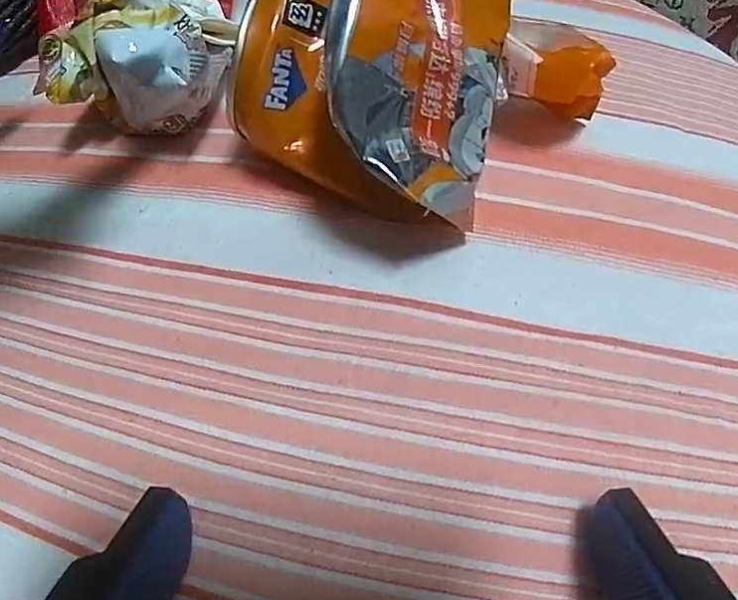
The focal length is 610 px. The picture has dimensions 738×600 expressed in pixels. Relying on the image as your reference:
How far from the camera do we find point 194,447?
0.413ft

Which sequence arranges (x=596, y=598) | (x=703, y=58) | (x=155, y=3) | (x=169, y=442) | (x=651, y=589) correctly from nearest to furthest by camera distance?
(x=651, y=589) → (x=596, y=598) → (x=169, y=442) → (x=155, y=3) → (x=703, y=58)

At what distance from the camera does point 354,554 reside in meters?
0.110

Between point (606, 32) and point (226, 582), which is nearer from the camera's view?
point (226, 582)

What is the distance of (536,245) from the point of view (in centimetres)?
16.2

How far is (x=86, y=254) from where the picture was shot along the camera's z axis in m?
0.165

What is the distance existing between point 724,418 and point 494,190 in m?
0.092

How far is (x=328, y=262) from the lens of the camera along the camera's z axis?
159 mm

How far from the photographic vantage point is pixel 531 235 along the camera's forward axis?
0.541ft

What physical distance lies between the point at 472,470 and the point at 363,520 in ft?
0.082

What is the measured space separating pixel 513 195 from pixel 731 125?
0.114 metres

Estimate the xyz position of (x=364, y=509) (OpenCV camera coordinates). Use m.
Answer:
(-0.001, 0.042, 0.117)

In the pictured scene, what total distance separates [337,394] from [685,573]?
0.266ft

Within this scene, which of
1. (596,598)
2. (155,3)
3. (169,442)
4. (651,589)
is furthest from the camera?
(155,3)

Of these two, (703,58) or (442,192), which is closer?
(442,192)

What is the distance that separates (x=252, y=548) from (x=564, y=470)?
0.066 m

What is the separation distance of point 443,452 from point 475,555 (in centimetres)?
2.3

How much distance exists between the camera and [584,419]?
0.128m

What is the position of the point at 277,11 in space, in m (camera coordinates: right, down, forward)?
(-0.026, -0.080, 0.156)

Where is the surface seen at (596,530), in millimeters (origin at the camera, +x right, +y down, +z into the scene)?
(43, 44, 105)

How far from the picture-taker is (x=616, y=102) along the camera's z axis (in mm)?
214

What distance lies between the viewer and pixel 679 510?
11.2 centimetres
